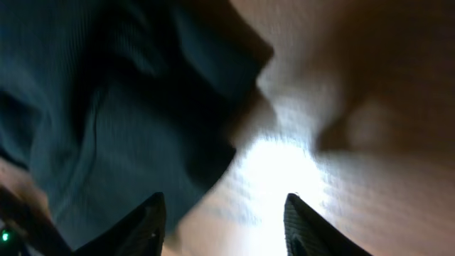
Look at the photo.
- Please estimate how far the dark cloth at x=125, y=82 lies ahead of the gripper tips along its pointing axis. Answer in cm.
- approximately 5.6 cm
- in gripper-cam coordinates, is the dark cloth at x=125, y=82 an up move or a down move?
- up
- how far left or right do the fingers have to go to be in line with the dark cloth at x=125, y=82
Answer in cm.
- 5.7 cm left
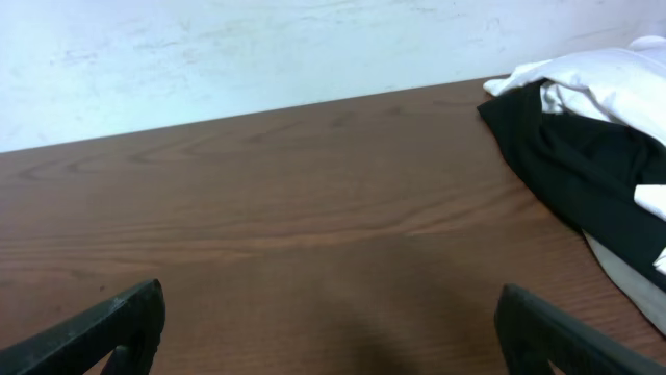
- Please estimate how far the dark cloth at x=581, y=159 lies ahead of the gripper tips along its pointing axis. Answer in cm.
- approximately 21.5 cm
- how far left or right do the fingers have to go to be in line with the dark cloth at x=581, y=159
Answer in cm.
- 22.6 cm right
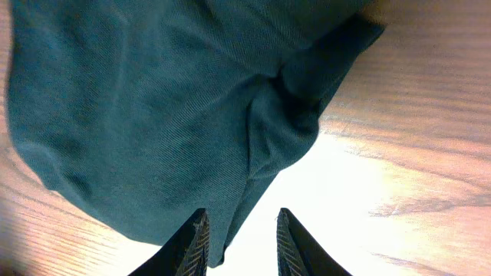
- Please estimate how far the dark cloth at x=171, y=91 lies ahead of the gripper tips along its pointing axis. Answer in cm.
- approximately 6.7 cm
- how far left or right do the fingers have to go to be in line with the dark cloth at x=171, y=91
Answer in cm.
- 4.1 cm left
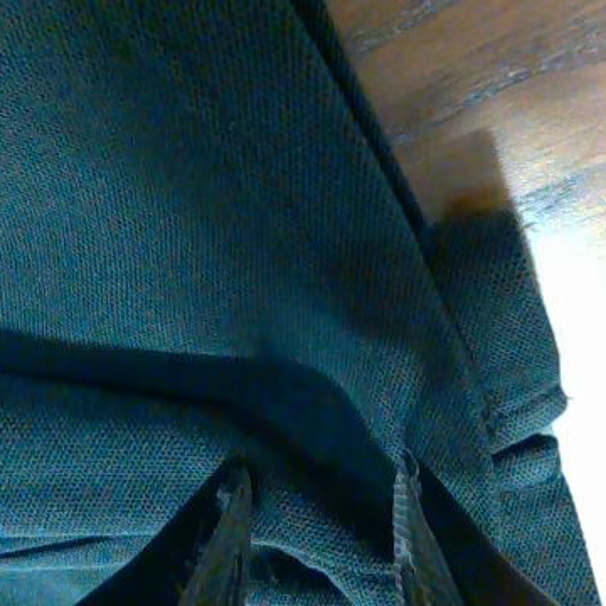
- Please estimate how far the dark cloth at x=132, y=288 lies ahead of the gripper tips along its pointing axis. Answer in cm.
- approximately 2.0 cm
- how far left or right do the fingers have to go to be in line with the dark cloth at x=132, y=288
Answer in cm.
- 3.5 cm left
